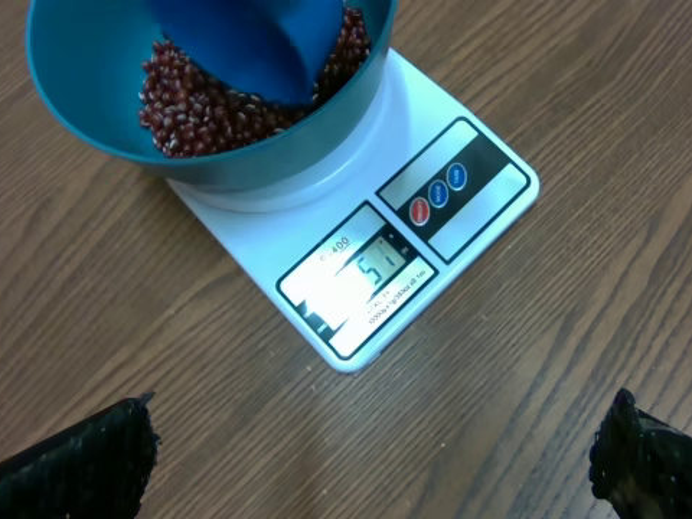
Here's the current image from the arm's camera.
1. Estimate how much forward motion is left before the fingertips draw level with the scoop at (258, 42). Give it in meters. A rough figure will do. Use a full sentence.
Along the tool axis, the scoop at (258, 42) sits beyond the tool tip by 0.14 m.
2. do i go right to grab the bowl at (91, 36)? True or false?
false
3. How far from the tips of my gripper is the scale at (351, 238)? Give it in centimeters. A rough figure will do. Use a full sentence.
The Euclidean distance from the gripper fingertips to the scale at (351, 238) is 16 cm.
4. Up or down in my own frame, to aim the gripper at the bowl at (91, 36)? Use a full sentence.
In the end effector's frame, the vertical direction toward the bowl at (91, 36) is up.
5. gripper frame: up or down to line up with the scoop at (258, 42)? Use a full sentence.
In gripper coordinates, pointing straight at the scoop at (258, 42) requires the gripper to move up.
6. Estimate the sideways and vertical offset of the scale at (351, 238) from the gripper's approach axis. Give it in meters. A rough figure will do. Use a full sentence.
To center the scale at (351, 238) on the tool axis, the gripper moves 0.02 m left and 0.03 m down.
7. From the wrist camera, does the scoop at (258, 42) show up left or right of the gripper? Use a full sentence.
The lateral correction needed for the scoop at (258, 42) is to the left.
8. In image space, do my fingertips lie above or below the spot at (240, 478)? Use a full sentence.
The fingertips appear above the spot at (240, 478) in the shot.
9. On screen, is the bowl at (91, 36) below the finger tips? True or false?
False.
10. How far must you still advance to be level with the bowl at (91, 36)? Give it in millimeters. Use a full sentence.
Counting only the direction the gripper points, the bowl at (91, 36) is ahead of the jaw tips by 186 mm.
